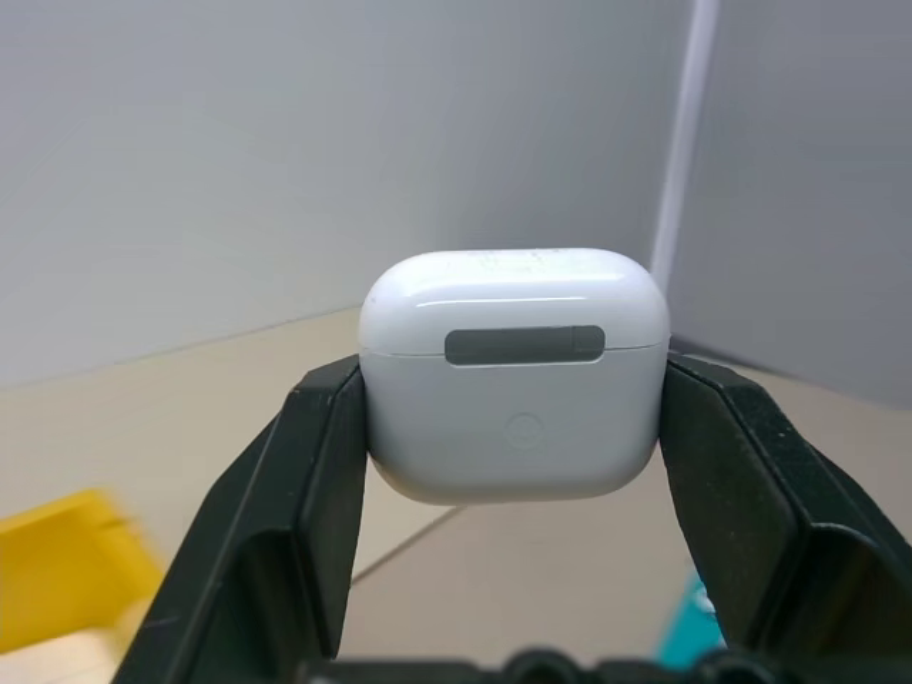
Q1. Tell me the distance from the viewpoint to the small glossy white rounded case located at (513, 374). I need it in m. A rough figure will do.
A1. 0.09 meters

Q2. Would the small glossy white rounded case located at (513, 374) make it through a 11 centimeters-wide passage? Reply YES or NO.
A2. YES

